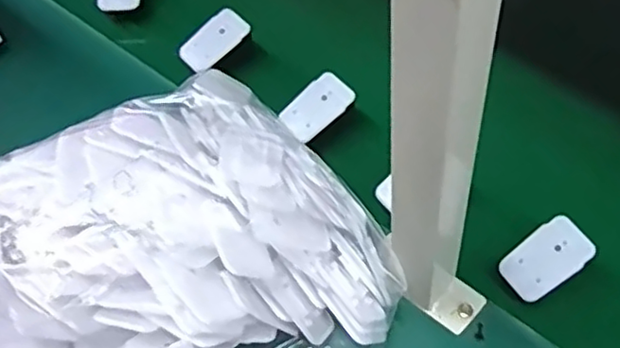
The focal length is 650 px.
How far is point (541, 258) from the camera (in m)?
0.505
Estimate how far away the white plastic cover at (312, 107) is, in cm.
59.0
